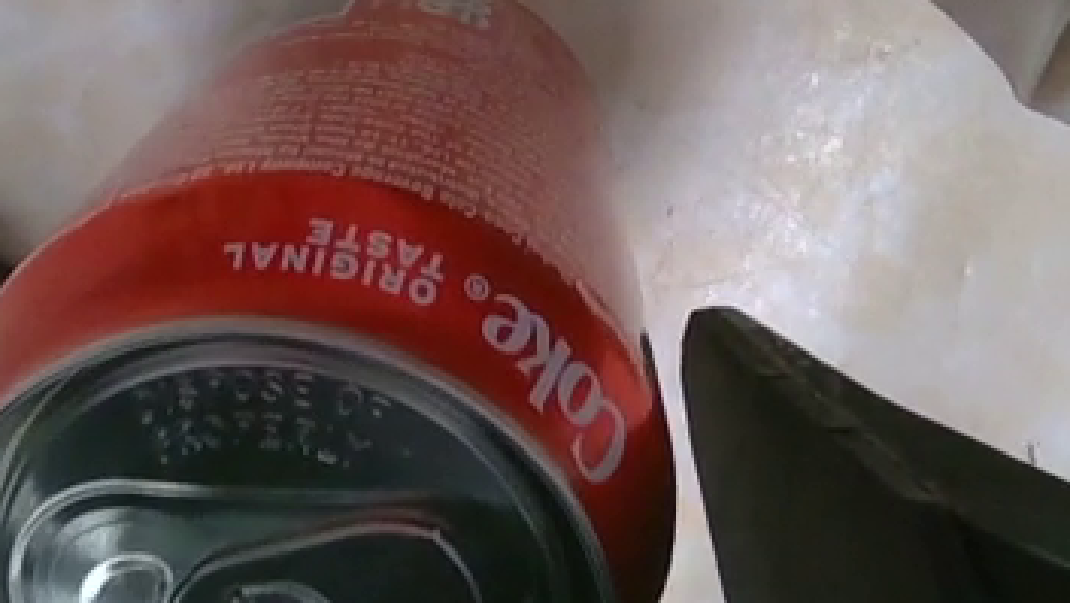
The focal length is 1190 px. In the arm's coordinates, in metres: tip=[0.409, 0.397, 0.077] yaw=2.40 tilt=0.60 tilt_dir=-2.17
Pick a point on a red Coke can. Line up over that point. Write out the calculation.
Red Coke can: pixel (319, 422)
Spot straight below the gripper: (379, 316)
Offset right in the image: about 0.003 m
Offset up in the image: about 0.018 m (measured in the arm's xy plane; from this camera angle, the point appears below the landing spot)
Image right, in the arm's axes = (cos(yaw), sin(yaw)) = (cos(2.40), sin(2.40)) = (-0.737, 0.675)
Image up, in the arm's axes = (-sin(yaw), cos(yaw)) = (-0.675, -0.737)
Move = offset right * image right + offset up * image up = 0.003 * (-0.737, 0.675) + 0.018 * (-0.675, -0.737) = (-0.014, -0.011) m
Goal = tip + move = (0.409, 0.397) + (-0.014, -0.011) = (0.395, 0.386) m
Length of the move = sqrt((-0.014)^2 + (-0.011)^2) = 0.018 m
Lined up before moving (within 0.02 m)? 0.018 < 0.02, so yes
